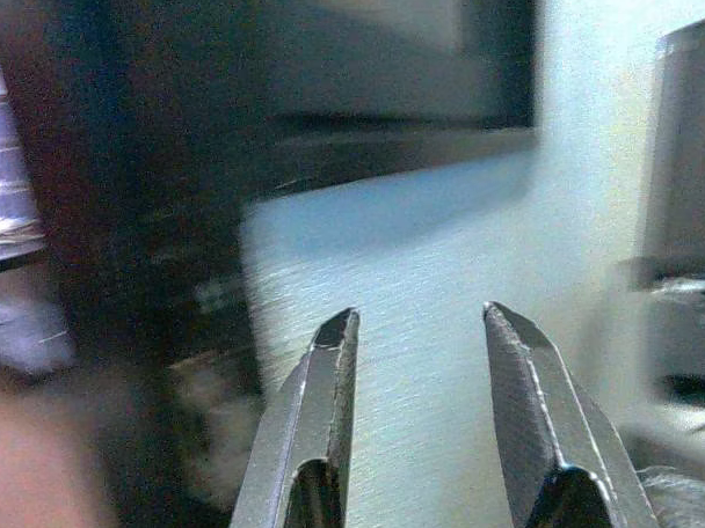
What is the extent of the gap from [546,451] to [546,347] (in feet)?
0.071

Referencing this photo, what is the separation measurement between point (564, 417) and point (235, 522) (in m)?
0.049

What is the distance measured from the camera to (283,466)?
6.8cm

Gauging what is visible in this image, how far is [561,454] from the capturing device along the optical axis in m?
0.065

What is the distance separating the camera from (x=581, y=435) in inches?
2.65

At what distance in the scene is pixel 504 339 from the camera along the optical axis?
0.089 meters

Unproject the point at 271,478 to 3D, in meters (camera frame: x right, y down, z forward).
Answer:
(-0.011, 0.031, 0.067)

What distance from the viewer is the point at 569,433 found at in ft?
0.221

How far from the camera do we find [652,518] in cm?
5.9

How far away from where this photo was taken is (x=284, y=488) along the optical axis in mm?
65

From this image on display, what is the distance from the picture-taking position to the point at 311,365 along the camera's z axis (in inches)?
3.33

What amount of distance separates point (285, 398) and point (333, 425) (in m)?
0.011

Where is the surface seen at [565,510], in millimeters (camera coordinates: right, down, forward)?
(31, 36, 67)

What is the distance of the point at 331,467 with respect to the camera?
69 millimetres

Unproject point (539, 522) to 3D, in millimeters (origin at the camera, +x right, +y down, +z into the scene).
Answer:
(29, 41, 73)
